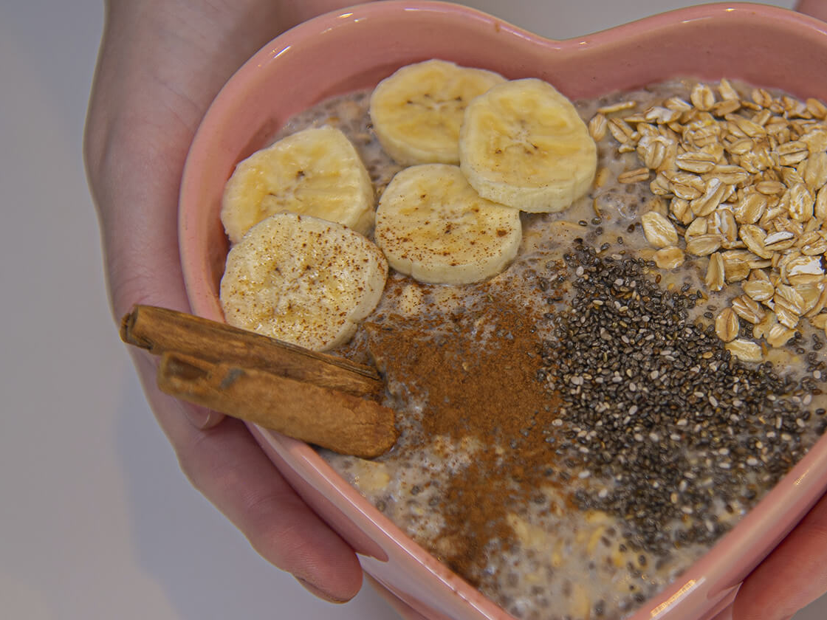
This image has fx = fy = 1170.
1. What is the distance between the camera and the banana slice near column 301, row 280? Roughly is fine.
22cm
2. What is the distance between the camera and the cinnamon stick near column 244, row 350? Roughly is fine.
20cm
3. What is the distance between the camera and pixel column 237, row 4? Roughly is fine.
27cm
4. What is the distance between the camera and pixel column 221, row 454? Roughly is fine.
25cm
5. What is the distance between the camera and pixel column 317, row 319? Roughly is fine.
22cm
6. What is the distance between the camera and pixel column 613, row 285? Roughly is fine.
23cm
